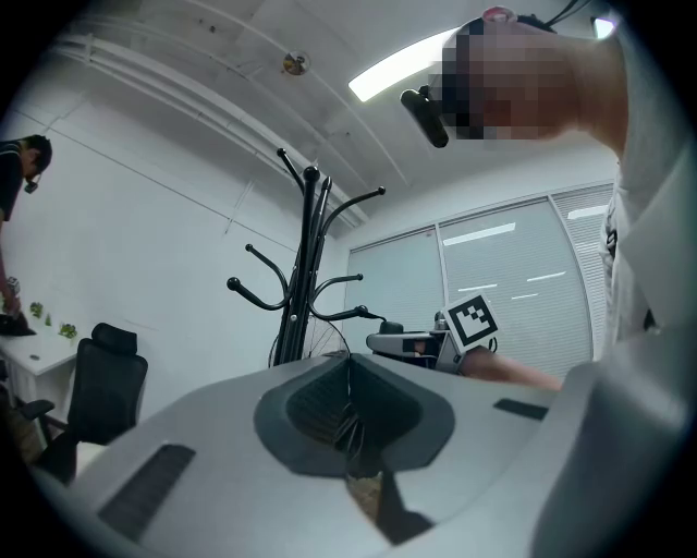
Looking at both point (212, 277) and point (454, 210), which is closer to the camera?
point (212, 277)

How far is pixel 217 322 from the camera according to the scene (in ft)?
3.62

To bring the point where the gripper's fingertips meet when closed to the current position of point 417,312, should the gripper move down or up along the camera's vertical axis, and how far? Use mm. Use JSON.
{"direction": "down", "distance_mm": 243}

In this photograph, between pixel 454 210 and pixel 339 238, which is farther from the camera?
pixel 339 238

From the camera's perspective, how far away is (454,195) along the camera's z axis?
1417 mm

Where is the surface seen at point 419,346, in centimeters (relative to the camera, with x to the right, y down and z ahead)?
(9.9, 9.6, 21.0)

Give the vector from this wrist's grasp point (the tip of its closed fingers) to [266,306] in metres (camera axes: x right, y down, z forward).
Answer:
(-0.149, -0.003, 0.153)

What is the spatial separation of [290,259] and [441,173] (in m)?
2.03

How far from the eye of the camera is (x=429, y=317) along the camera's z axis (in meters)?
1.24

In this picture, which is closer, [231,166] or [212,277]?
[212,277]

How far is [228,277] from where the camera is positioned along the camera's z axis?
48.50 inches

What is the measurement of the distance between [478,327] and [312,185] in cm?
27.8

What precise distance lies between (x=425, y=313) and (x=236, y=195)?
2076mm

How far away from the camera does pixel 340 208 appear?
40.1 centimetres

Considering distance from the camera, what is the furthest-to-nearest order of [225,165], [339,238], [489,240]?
[339,238], [225,165], [489,240]

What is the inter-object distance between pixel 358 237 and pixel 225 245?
4.904 ft

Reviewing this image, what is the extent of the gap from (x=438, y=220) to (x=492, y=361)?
1574 mm

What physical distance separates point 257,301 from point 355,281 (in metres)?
1.63

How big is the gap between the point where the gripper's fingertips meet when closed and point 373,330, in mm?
1500

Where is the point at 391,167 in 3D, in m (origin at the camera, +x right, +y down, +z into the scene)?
(0.634, -1.636, 2.135)

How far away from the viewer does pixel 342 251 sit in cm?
218.1

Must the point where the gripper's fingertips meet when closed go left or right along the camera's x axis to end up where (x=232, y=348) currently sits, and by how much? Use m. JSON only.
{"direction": "left", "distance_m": 0.987}

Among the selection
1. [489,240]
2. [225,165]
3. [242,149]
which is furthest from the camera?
[242,149]

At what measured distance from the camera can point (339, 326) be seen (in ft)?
5.78

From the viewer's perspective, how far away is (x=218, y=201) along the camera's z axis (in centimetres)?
121.2

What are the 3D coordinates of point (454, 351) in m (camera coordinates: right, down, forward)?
(0.137, 0.096, 0.181)

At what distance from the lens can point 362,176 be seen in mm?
2247
